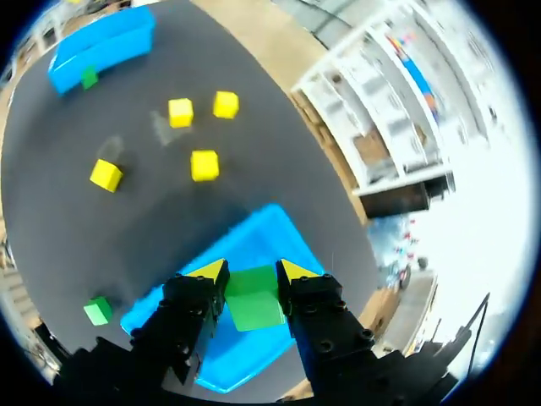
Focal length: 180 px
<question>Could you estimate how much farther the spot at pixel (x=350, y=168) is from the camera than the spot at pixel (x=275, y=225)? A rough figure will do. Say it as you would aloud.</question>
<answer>one hundred twenty-nine centimetres</answer>
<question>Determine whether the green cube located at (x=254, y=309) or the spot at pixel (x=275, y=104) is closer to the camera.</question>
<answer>the green cube located at (x=254, y=309)</answer>
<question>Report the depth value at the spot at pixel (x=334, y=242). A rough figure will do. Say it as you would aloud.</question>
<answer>thirty-two centimetres</answer>
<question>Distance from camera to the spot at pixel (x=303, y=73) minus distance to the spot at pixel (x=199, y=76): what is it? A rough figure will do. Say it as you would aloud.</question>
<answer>one hundred twenty-six centimetres</answer>
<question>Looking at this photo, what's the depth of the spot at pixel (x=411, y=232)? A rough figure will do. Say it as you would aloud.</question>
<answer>one hundred twenty-one centimetres</answer>
